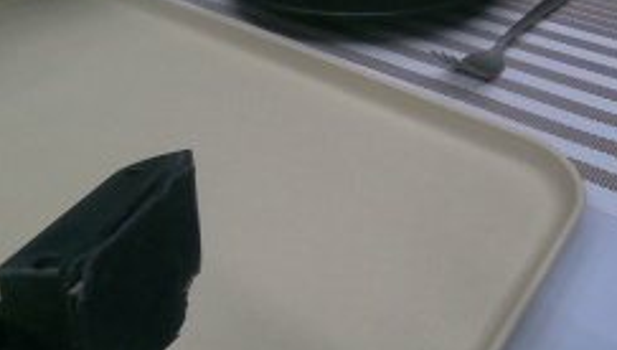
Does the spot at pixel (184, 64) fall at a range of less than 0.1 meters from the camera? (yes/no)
no

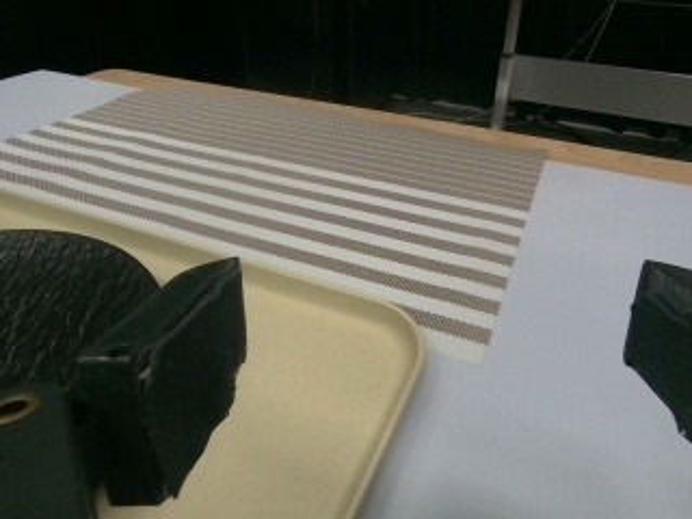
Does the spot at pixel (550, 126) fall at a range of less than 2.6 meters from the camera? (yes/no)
yes

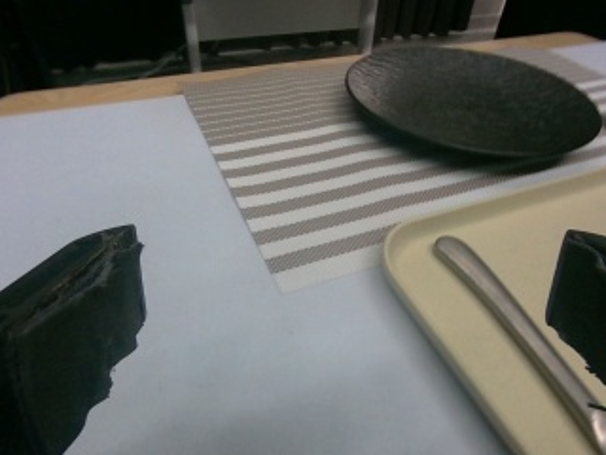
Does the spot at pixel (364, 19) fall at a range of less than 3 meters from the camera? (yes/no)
yes

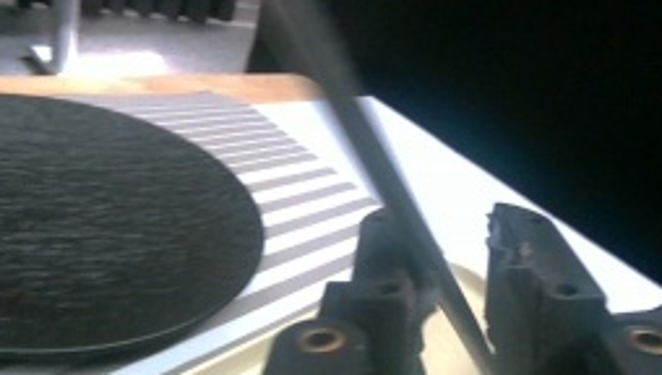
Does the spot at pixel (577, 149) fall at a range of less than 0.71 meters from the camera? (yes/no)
no

